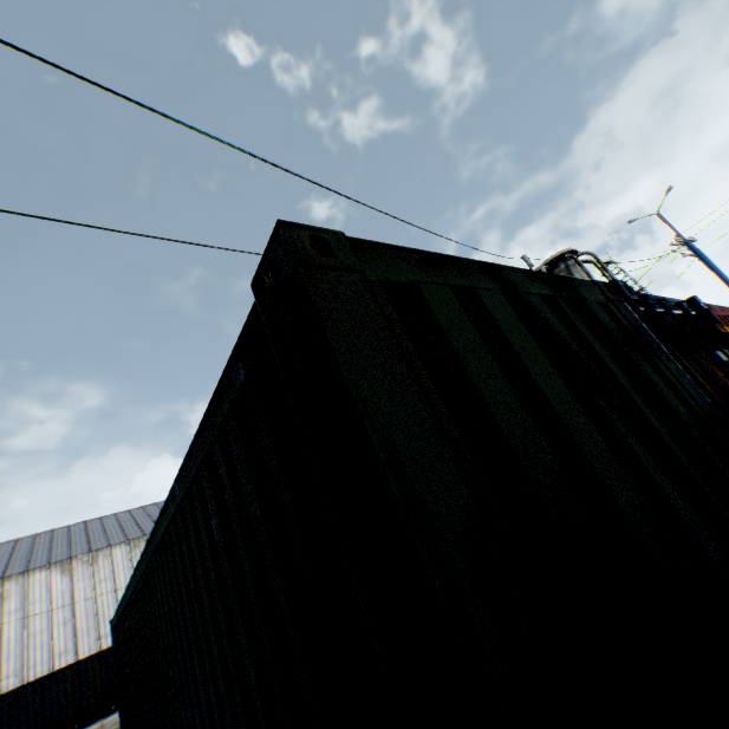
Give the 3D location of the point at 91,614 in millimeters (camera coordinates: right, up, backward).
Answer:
(-22588, -20627, -31931)

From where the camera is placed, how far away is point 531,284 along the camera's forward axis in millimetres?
1960

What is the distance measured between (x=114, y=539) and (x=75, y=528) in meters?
9.18

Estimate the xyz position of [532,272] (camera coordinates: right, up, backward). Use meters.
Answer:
(0.93, 0.52, -2.07)

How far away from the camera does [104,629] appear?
3161cm

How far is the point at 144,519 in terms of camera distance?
4298cm

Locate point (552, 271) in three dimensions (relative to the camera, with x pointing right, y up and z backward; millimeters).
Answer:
(4967, 2508, -9867)

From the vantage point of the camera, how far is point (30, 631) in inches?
1176

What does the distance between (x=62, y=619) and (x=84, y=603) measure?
5.30ft

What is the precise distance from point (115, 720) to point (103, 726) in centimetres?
49

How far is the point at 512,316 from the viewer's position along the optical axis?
5.33 ft

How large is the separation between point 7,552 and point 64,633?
13372 millimetres

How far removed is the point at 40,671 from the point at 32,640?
7.74 feet

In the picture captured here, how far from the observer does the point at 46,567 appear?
33010 millimetres

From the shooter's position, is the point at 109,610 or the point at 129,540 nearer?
the point at 109,610

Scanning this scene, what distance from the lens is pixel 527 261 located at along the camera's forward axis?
11.2 m

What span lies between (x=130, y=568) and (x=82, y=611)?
4.23 metres

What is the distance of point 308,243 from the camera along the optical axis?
3.76 ft

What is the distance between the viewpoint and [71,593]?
32.4 m
